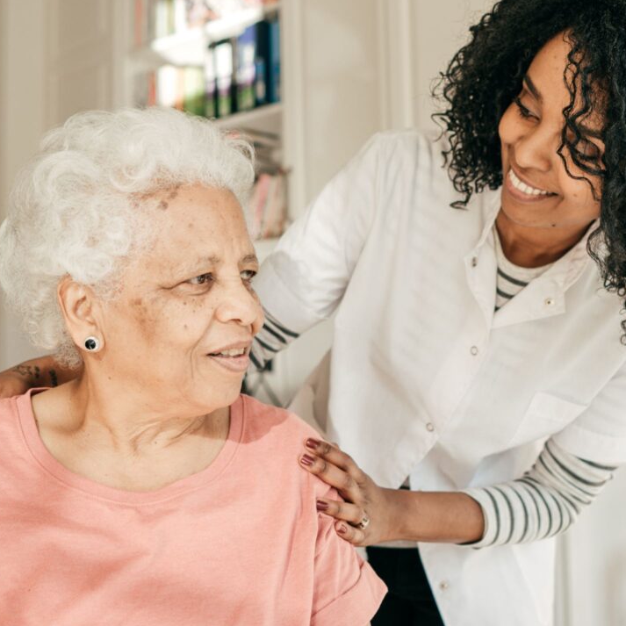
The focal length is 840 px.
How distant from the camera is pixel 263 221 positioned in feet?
10.4

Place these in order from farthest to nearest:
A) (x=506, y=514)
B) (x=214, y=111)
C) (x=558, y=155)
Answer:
(x=214, y=111) > (x=506, y=514) > (x=558, y=155)

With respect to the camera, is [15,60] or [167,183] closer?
[167,183]

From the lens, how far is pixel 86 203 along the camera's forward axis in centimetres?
113

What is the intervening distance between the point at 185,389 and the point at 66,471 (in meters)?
0.19

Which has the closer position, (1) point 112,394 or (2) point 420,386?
(1) point 112,394

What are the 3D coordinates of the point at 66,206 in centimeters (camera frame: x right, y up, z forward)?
(-33, 14, 114)

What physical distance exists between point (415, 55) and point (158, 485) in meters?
1.72

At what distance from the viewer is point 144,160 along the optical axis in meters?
1.13

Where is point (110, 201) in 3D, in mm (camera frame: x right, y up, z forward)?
(-268, 148, 1124)

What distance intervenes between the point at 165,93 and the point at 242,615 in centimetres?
297

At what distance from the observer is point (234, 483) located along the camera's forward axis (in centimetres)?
119

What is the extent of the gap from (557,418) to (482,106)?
1.76 feet

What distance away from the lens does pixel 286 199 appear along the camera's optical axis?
313 cm

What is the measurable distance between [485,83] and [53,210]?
0.72 metres

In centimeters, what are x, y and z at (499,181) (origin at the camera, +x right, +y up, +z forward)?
(31, 22, 136)

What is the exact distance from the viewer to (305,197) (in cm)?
305

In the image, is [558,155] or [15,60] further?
[15,60]

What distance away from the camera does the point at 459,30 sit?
237cm

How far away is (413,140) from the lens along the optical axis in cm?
143

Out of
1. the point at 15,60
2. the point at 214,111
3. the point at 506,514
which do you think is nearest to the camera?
the point at 506,514

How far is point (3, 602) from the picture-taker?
108 centimetres

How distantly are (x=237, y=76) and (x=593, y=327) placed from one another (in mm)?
2379
